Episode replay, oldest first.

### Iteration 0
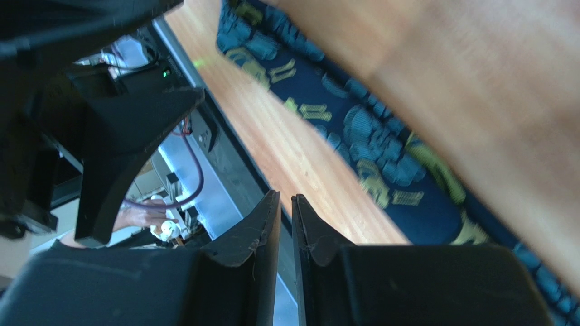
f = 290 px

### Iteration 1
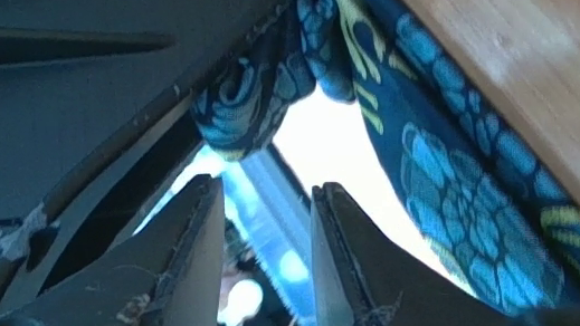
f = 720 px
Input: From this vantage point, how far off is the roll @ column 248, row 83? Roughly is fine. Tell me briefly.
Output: About 153 millimetres from the camera.
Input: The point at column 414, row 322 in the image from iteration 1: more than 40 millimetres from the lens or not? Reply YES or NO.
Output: YES
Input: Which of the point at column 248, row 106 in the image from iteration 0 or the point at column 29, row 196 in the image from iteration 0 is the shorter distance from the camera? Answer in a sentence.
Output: That would be the point at column 29, row 196 in the image from iteration 0.
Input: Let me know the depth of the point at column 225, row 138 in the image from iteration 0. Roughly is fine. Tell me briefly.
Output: Roughly 349 millimetres.
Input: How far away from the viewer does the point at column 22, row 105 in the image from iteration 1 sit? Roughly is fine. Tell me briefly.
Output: Depth: 133 millimetres.
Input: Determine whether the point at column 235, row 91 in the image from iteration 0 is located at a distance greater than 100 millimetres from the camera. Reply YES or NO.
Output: YES
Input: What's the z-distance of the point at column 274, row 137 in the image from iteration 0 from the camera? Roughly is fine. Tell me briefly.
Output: Maybe 252 millimetres.
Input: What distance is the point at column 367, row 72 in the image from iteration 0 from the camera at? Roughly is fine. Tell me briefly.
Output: 140 millimetres.
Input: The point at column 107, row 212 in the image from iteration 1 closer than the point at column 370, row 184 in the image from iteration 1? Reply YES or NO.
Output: YES
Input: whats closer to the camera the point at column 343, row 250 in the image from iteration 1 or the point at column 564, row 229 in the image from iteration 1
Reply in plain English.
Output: The point at column 343, row 250 in the image from iteration 1, I think.
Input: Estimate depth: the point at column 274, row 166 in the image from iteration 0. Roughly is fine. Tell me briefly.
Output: About 279 millimetres.
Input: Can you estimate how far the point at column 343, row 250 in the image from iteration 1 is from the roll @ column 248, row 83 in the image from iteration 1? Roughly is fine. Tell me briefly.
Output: Straight line: 61 millimetres.
